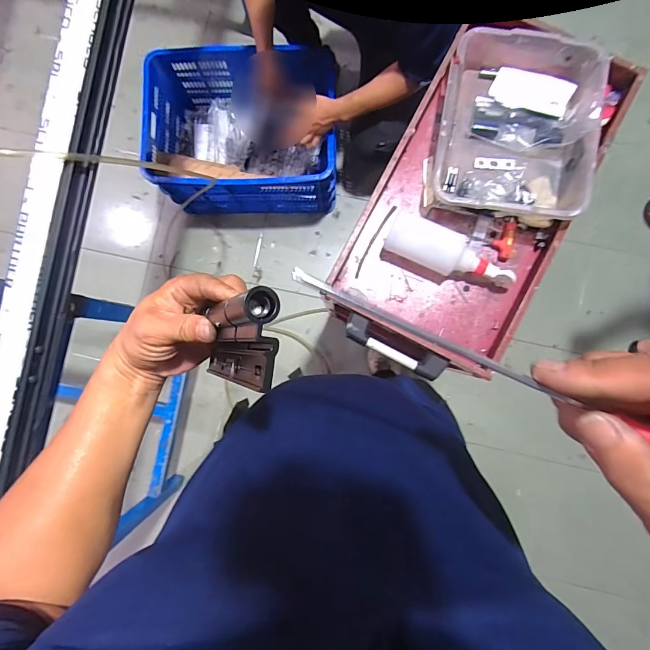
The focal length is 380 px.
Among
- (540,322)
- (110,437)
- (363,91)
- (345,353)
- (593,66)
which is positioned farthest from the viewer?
(540,322)

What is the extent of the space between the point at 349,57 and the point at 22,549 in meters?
1.680

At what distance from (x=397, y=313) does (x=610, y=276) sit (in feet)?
3.461

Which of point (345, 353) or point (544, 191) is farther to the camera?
point (345, 353)

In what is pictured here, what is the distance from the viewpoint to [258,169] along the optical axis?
1.369 meters

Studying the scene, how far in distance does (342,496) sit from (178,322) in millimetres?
189

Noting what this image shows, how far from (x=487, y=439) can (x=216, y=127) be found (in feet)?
4.731

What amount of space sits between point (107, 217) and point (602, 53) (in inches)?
57.66

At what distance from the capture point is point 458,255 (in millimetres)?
687

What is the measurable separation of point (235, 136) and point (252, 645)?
146.4cm

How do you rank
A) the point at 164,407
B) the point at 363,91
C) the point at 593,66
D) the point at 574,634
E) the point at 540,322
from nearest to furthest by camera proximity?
the point at 574,634
the point at 593,66
the point at 363,91
the point at 164,407
the point at 540,322

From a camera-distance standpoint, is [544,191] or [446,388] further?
[446,388]

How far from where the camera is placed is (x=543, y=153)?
743 mm

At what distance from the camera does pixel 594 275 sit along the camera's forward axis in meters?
1.366

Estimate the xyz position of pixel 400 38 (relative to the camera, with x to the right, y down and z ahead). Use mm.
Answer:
(194, -735, 974)

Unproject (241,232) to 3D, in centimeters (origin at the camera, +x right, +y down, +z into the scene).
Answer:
(-31.6, -35.0, 142.8)

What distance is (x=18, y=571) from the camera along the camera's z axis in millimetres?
294

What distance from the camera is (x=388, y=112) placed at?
3.512 ft

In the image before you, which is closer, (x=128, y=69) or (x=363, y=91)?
(x=363, y=91)

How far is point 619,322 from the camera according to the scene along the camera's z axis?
1.347 meters

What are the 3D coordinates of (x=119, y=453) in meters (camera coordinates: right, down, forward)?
(-0.188, 0.117, 0.346)

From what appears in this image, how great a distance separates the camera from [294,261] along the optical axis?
1415mm

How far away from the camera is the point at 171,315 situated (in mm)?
323
